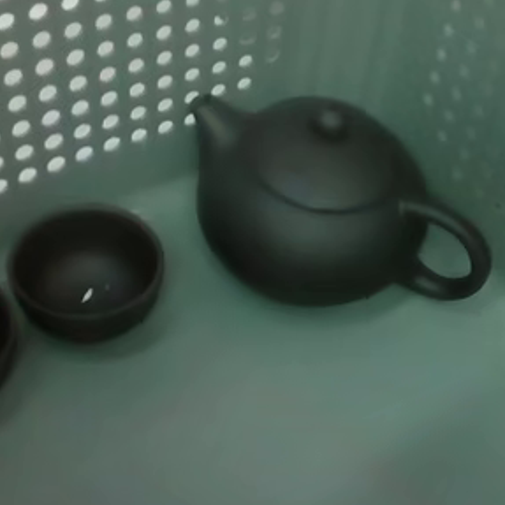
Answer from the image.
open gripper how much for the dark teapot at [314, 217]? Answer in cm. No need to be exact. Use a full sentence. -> The width across the dark teapot at [314, 217] works out to 8 centimeters.
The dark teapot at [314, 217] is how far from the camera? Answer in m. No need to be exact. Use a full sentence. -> Along the camera's viewing axis, the dark teapot at [314, 217] is 0.35 meters out.
